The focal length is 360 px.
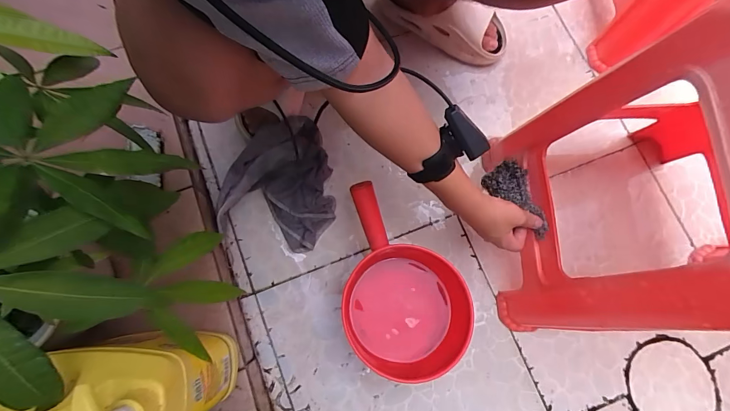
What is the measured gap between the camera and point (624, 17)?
679mm

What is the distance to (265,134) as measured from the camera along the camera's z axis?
25.81 inches

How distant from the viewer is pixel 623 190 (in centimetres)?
71.5

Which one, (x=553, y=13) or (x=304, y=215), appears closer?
(x=304, y=215)

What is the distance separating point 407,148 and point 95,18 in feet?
2.09

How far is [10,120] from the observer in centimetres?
29.2

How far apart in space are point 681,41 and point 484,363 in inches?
20.48

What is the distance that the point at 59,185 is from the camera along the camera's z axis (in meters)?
0.29

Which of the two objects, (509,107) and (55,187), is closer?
(55,187)

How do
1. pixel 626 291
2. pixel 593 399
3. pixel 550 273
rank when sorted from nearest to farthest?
pixel 626 291 → pixel 550 273 → pixel 593 399

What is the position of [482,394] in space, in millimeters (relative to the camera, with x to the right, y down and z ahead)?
(199, 322, 616)

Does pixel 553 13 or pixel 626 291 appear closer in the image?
pixel 626 291

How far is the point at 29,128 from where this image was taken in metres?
0.30

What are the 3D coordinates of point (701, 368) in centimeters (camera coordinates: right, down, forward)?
(59.0, 28.6, 64.1)

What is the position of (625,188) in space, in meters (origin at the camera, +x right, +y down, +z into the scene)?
(0.509, -0.033, 0.716)

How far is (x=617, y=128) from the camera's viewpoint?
729mm

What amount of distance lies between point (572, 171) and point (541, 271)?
276mm

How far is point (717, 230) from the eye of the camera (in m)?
0.69

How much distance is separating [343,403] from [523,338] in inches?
13.00

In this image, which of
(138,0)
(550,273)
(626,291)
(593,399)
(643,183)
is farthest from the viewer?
(643,183)

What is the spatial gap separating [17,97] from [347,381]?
56.4cm

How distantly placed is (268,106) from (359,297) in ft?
1.26

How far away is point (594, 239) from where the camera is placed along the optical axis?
2.250 feet
